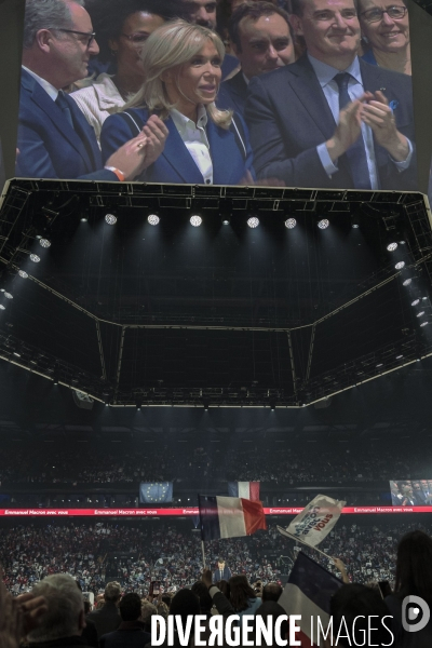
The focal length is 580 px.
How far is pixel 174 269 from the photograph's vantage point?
60.8 ft

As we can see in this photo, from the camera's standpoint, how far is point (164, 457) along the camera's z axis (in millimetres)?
29984

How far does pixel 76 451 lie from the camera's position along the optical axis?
29547mm

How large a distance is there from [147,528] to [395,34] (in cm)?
2444

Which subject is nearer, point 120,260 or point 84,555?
point 120,260

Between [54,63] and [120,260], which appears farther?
[120,260]

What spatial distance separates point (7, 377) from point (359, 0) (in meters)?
17.8

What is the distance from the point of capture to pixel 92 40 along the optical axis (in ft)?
37.2

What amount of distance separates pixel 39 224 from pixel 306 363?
11.7 m

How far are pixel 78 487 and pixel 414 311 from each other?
18389mm

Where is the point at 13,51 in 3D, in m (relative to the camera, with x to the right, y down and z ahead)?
(-3.84, -5.17, 11.07)

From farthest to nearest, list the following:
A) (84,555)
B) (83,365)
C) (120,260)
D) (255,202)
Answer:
(84,555), (83,365), (120,260), (255,202)

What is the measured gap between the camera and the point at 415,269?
51.6 feet

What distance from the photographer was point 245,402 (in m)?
22.9

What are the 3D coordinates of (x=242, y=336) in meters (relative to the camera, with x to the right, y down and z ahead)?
(1.01, 0.47, 22.28)

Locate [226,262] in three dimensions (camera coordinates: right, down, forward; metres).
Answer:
(0.31, -1.85, 17.69)

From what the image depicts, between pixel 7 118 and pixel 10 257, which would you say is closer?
pixel 7 118

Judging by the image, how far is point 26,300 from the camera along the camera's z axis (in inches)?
722

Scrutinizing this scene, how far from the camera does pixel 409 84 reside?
11477 millimetres

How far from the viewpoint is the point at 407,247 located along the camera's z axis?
50.9 ft

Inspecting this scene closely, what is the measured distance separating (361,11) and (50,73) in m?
6.26

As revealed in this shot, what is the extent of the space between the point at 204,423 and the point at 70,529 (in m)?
7.94

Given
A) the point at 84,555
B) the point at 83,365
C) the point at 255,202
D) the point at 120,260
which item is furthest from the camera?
the point at 84,555
